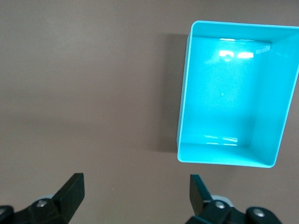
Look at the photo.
(1) which direction should the robot hand go, and how much, to face the bin located at (x=184, y=93) straight on
I need it in cm. Leave out the unit. Use signs: + is right and down.
Solution: [+9.0, -7.5]
(2) Determine if the end effector, advanced 50 cm along its pointing direction, would still be short of the bin located at (x=184, y=93).
Solution: No
